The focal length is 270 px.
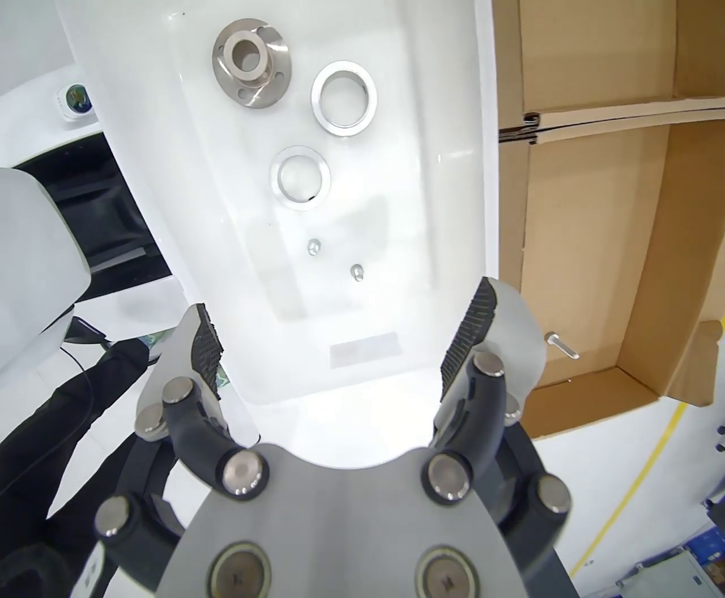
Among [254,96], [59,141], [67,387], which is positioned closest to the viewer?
[254,96]

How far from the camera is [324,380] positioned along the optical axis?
328 mm

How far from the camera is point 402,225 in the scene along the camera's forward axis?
0.254 meters

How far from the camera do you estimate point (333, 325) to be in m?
0.296

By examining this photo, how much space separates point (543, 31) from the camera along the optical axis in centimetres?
19.2

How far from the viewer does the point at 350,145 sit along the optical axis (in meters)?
0.223

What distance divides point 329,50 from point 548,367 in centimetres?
41.6

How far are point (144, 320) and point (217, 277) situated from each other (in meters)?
0.532

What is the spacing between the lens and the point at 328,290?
0.278 meters

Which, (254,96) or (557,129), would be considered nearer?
(557,129)

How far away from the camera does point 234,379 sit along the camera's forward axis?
0.318 m

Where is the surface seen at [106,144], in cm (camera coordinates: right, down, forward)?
(-47.3, -27.9, 50.2)

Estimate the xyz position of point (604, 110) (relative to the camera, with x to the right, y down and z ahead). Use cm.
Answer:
(16.7, -11.6, 16.2)

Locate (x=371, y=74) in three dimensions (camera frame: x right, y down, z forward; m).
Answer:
(0.016, -0.164, 0.203)

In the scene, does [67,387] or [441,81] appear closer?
[441,81]

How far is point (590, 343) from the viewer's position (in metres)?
0.329

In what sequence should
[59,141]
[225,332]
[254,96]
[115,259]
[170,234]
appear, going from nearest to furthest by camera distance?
1. [254,96]
2. [170,234]
3. [225,332]
4. [59,141]
5. [115,259]

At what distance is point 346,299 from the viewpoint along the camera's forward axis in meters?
0.284

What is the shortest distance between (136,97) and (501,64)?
0.263 metres

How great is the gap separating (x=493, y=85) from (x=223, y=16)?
7.62 inches

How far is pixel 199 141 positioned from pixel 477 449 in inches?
10.49

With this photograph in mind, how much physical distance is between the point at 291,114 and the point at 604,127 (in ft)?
0.736

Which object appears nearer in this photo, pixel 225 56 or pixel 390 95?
pixel 225 56
